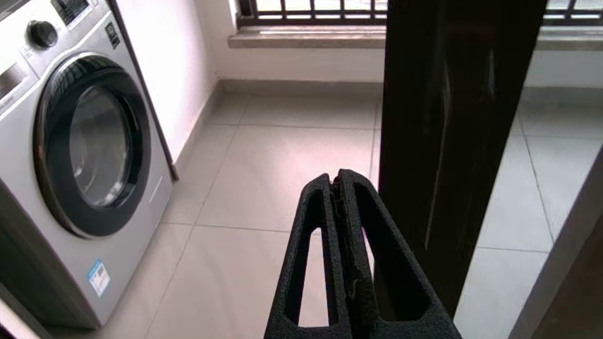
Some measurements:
The camera is separated from the point at (332, 1) by 2.33 m.
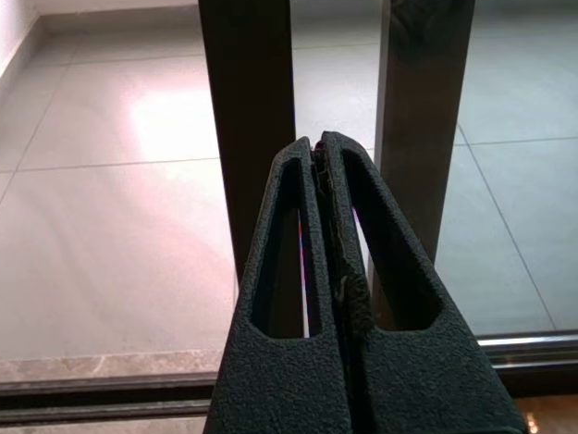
The camera is separated from the point at (347, 27) by 2.13 m.
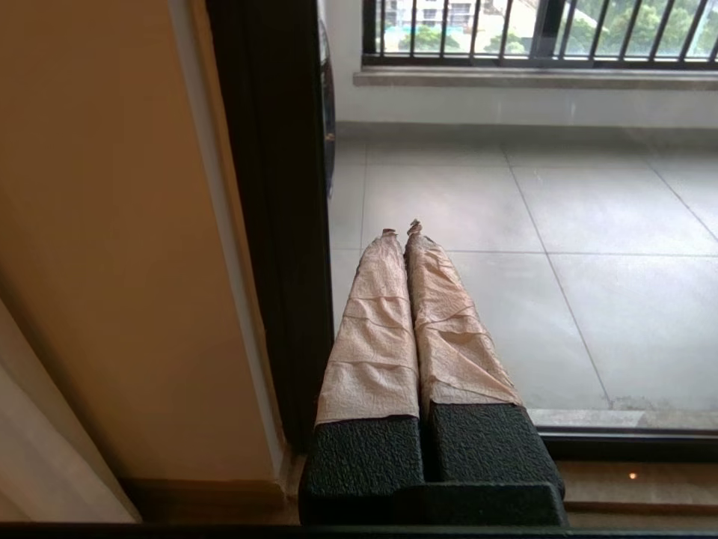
The camera is separated from the point at (18, 61) by 0.30 m.
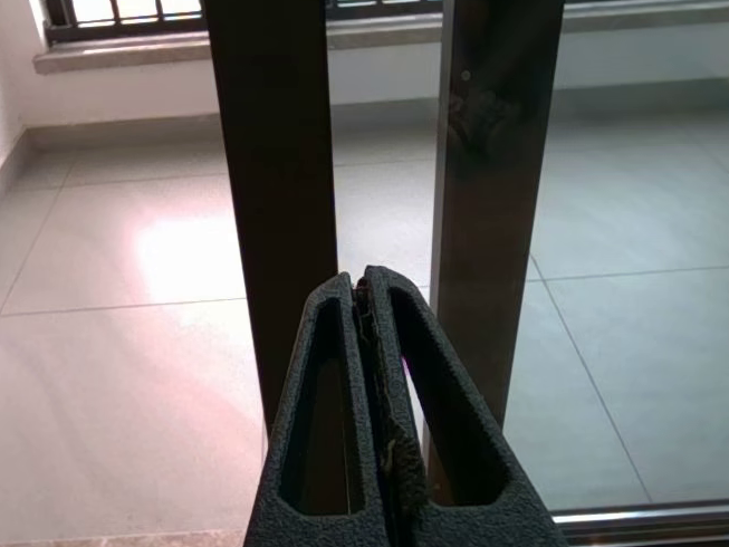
The camera is separated from the point at (420, 96) by 2.38 m.
